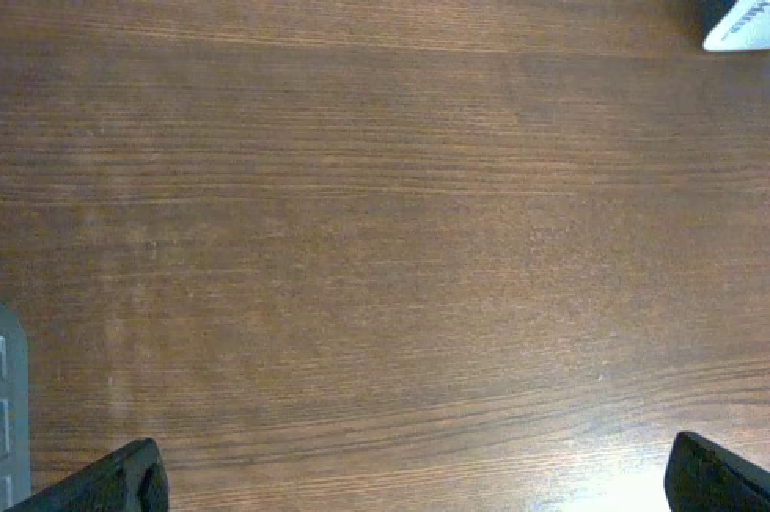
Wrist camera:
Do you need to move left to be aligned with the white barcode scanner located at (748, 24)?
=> no
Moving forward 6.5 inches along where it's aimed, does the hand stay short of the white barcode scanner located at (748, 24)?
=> yes
